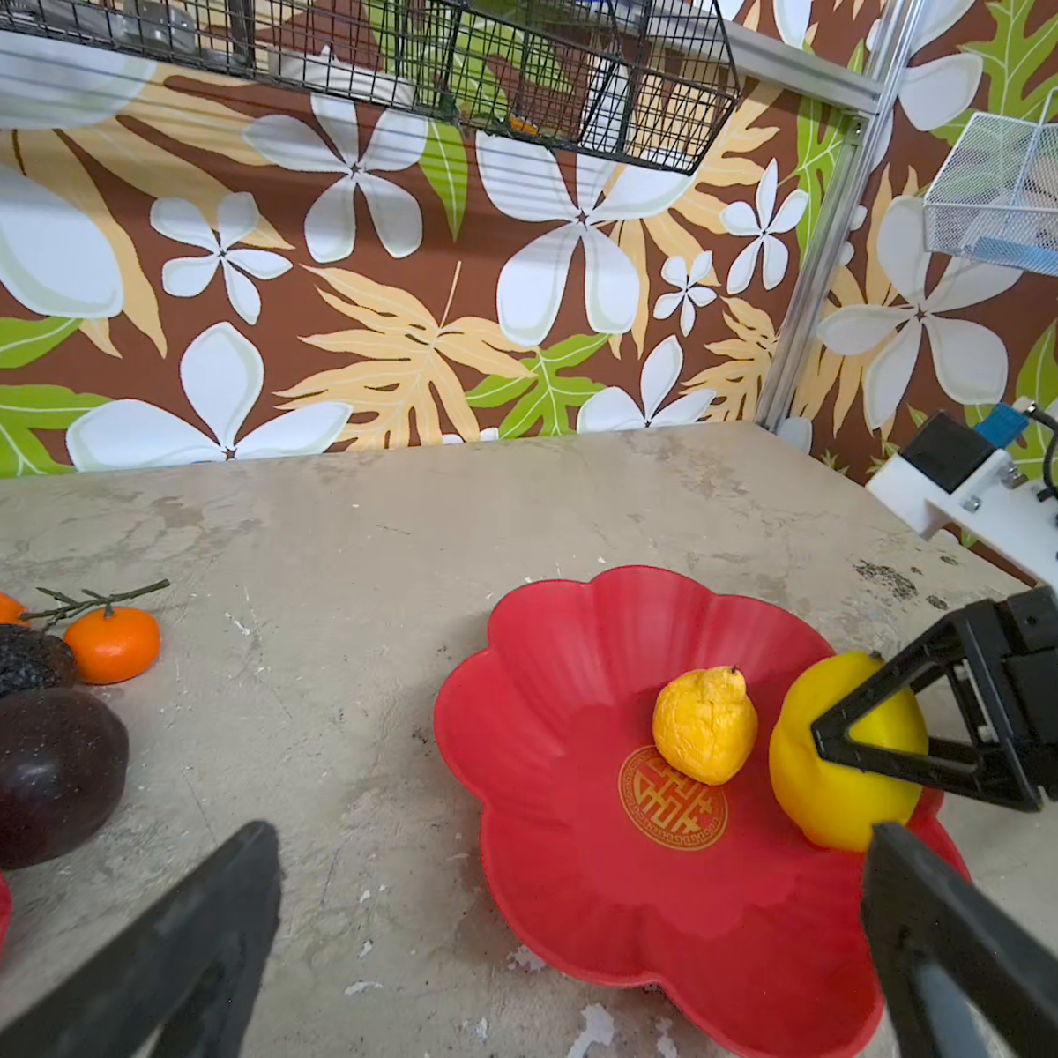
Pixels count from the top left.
**Question:** After turning the printed photo 180 degrees, which side of the wrinkled yellow fruit near (702, 718) is the dark round fruit near (38, 762) on, right or left?
Options: right | left
**Answer:** right

**Question:** To stop the dark round fruit near (38, 762) from being pushed sideways into the gold emblem, which side of the dark round fruit near (38, 762) should a stopper go on, left or right, as the camera sees it?
Options: right | left
**Answer:** right

**Question:** Which of the image's two halves, left or right, should you print if you want the wrinkled yellow fruit near (702, 718) in the print?
Options: left | right
**Answer:** right

